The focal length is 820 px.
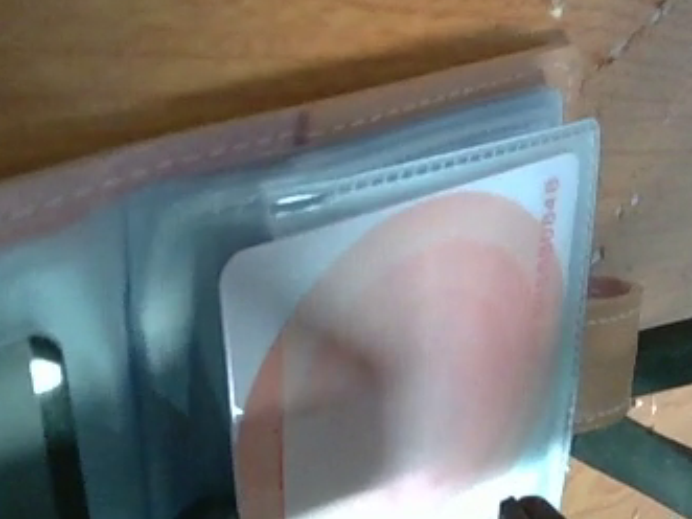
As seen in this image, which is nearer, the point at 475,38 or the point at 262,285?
the point at 262,285

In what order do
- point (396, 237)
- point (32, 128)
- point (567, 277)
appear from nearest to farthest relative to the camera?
point (32, 128), point (396, 237), point (567, 277)

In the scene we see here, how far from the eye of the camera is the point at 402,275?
94 mm

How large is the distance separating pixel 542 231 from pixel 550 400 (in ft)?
0.10

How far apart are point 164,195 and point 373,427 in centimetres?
3.9

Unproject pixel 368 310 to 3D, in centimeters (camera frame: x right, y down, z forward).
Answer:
(0.3, 0.6, 9.2)

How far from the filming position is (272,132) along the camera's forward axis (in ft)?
0.28

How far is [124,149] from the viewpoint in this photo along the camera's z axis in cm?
7.6

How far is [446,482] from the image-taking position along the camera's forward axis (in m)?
0.11

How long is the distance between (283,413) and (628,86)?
94 millimetres

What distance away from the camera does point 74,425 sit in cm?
7.8

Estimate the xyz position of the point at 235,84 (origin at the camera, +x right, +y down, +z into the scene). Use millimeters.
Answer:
(-11, -18, 83)

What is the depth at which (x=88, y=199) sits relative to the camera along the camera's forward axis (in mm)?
73

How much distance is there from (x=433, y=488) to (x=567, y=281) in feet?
0.11

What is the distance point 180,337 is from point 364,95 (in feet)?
0.12

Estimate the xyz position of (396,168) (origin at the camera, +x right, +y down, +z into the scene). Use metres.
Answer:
(0.006, -0.010, 0.090)

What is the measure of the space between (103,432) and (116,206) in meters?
0.02

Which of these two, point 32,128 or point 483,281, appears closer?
point 32,128

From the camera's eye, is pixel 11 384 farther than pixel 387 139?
No

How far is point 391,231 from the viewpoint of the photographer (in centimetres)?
9.1

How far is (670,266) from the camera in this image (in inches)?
7.48

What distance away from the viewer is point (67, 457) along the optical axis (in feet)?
0.26

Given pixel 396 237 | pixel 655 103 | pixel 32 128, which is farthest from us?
pixel 655 103
